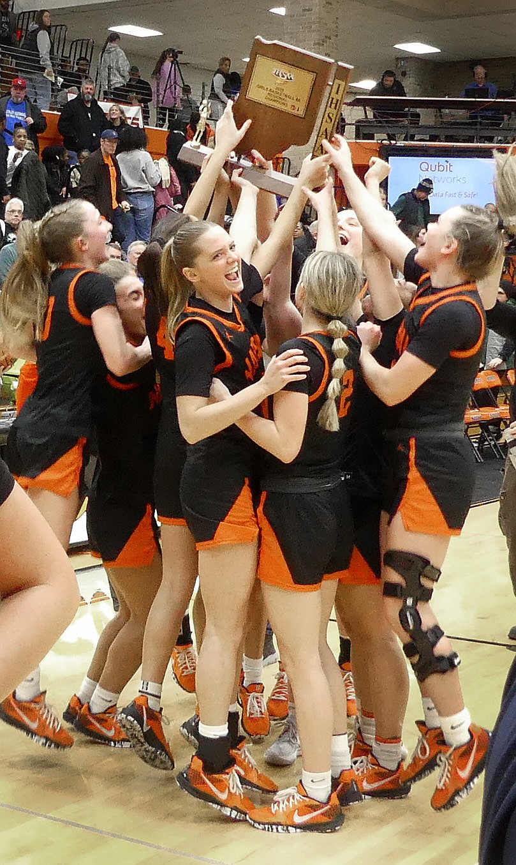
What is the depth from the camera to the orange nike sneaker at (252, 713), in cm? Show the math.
Opposite edges: (251, 683), (257, 741)
True size across the line of sight ≈ 20.2 cm
Apparent size = √((257 - 251)² + (741 - 683)²) = 58 px
Focal length ≈ 1030 px
Depth = focal length · true size / apparent size = 1030 · 20.2 / 58 = 358.7 cm
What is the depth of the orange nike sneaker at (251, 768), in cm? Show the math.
Opposite edges: (238, 737), (277, 793)
True size across the line of sight ≈ 20.3 cm
Apparent size = √((277 - 238)² + (793 - 737)²) = 68 px
Depth = focal length · true size / apparent size = 1030 · 20.3 / 68 = 307.5 cm
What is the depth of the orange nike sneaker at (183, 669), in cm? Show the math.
Opposite edges: (190, 644), (190, 694)
True size across the line of sight ≈ 19.0 cm
Apparent size = 694 - 644 = 50 px
Depth = focal length · true size / apparent size = 1030 · 19.0 / 50 = 391.4 cm
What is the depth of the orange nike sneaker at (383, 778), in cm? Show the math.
Opposite edges: (357, 785), (410, 785)
True size across the line of sight ≈ 16.3 cm
Apparent size = 410 - 357 = 53 px
Depth = focal length · true size / apparent size = 1030 · 16.3 / 53 = 316.8 cm
